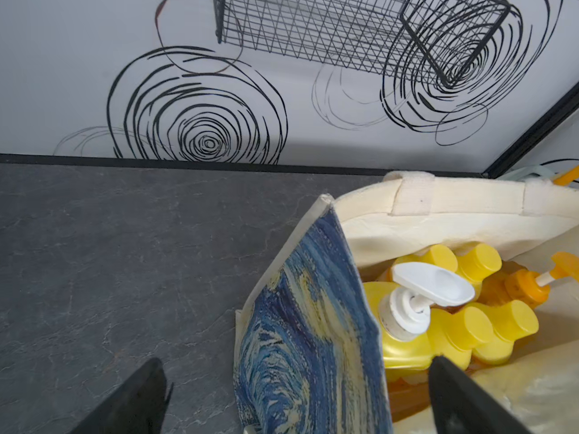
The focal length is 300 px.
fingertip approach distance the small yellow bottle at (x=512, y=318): 13 centimeters
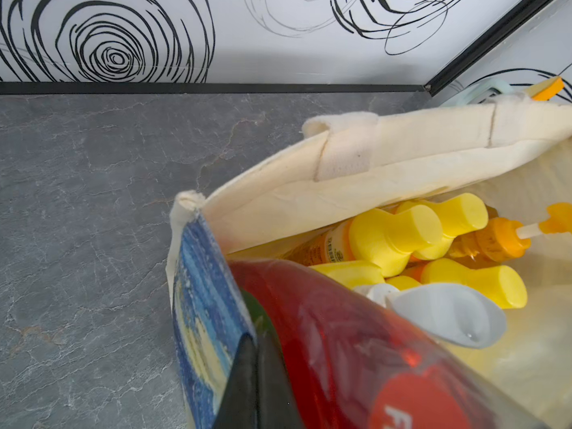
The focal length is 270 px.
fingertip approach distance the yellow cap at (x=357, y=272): 8 centimeters
